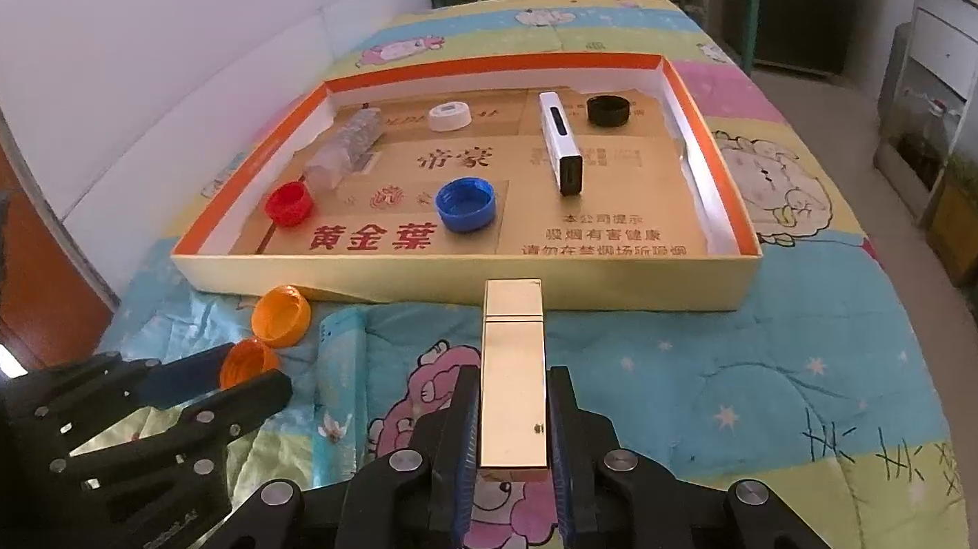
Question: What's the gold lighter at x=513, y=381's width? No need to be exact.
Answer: 18 mm

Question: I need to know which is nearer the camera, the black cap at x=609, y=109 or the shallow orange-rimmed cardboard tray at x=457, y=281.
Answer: The shallow orange-rimmed cardboard tray

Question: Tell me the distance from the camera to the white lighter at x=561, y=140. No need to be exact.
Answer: 219 mm

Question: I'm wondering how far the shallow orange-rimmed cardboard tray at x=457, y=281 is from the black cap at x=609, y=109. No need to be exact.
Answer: 185 mm

